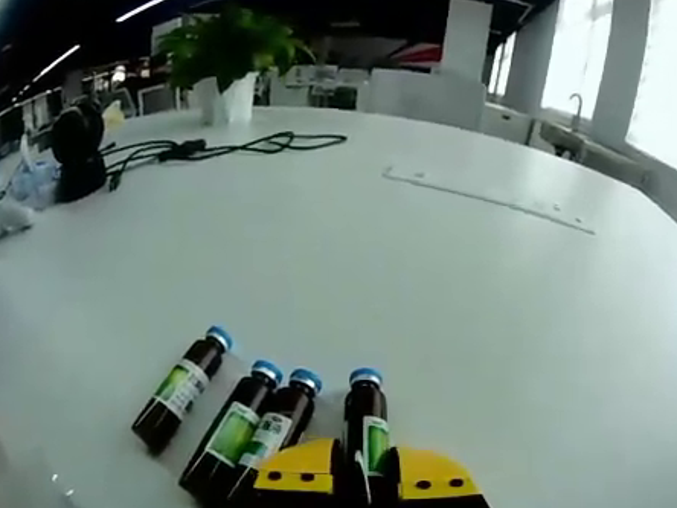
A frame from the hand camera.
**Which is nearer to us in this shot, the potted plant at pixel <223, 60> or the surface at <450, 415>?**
The surface at <450, 415>.

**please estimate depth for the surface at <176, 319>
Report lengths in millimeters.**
179 mm.

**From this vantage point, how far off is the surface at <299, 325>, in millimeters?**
180 mm.

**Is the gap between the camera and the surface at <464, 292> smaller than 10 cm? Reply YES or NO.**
NO.

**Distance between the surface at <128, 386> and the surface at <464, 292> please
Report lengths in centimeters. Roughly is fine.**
22 cm.

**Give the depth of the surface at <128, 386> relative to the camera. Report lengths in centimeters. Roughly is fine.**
13 cm.

